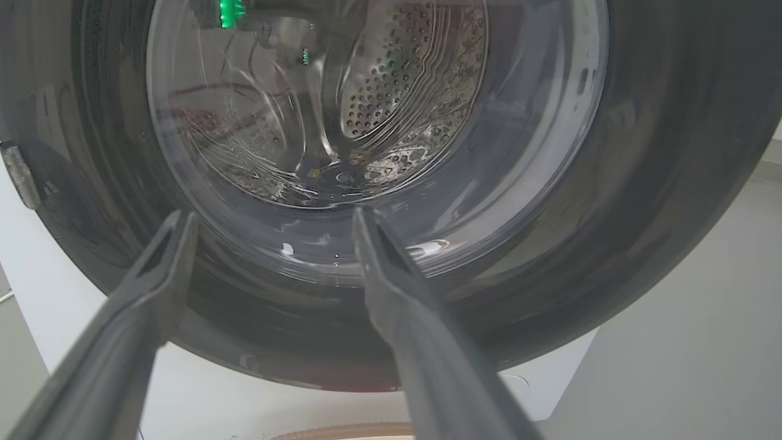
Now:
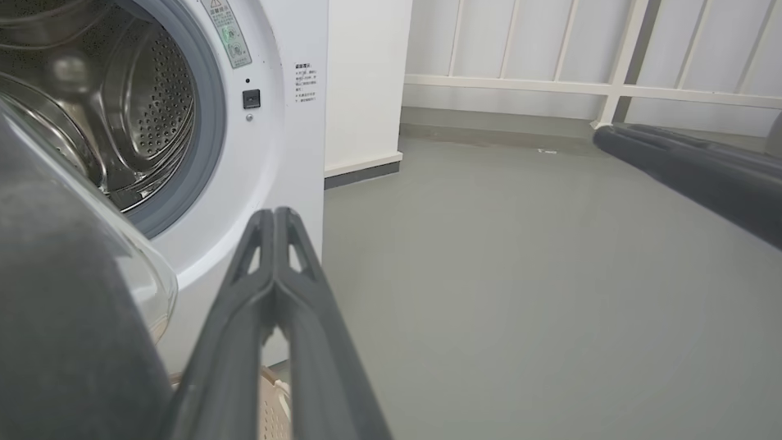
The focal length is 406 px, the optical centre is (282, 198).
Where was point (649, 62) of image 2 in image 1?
out of view
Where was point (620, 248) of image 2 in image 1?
out of view
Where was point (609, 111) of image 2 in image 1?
out of view
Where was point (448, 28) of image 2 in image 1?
hidden
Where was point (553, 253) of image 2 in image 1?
out of view
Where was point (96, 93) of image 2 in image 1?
[311, 65]
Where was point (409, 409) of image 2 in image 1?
out of view
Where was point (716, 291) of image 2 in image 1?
out of view
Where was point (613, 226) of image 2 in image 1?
out of view
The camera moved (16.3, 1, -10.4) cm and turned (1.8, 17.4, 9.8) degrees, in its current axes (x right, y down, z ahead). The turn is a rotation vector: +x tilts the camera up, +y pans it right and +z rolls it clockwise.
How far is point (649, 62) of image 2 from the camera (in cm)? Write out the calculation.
In image 1: out of view, so can't triangulate
Depth by eye ~ 141.8 cm
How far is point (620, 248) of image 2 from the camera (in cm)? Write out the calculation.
In image 1: out of view, so can't triangulate
Depth by eye ~ 99.3 cm
